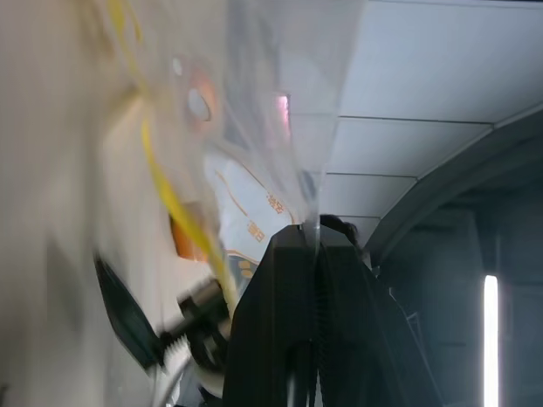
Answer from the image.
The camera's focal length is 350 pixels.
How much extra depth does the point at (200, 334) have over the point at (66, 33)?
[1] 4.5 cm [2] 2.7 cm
1

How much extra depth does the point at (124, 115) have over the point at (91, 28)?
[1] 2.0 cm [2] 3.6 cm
2

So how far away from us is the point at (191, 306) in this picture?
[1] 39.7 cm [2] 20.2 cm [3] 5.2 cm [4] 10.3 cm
2

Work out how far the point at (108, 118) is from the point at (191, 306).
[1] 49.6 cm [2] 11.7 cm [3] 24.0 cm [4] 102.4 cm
2

